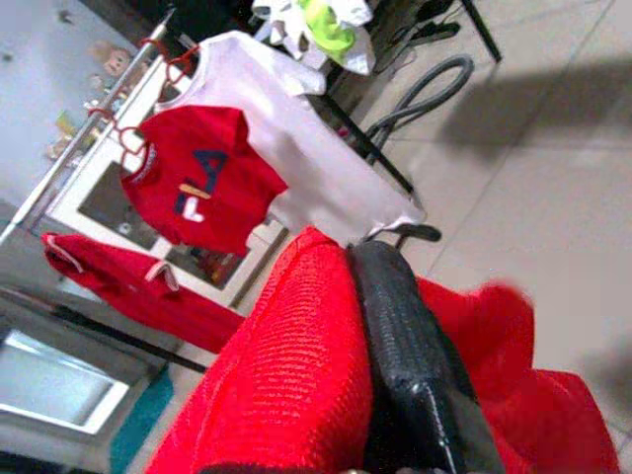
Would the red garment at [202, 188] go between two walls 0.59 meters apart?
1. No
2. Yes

2. Yes

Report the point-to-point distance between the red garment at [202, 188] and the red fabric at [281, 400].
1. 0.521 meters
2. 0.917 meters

2. 0.917 meters

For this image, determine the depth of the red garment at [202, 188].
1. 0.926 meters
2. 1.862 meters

1. 0.926 meters

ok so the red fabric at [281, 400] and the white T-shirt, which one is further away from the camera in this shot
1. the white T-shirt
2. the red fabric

1. the white T-shirt

